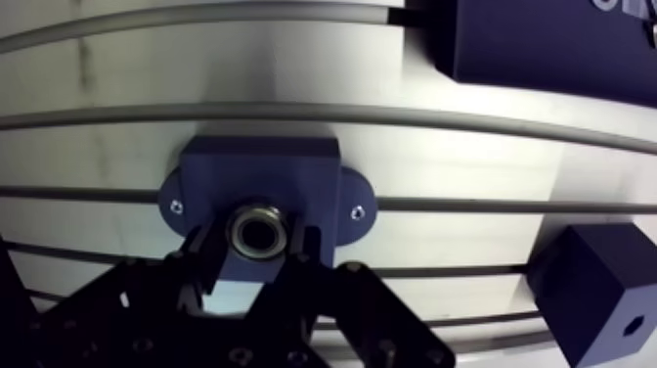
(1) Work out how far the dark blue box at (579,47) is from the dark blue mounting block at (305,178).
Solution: Roughly 162mm in a straight line.
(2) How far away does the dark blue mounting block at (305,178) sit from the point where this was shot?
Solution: I'd estimate 170mm.
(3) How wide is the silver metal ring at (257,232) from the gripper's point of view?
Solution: Maybe 28mm.
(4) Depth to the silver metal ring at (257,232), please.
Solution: Close to 177mm.
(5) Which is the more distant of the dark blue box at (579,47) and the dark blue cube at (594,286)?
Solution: the dark blue cube
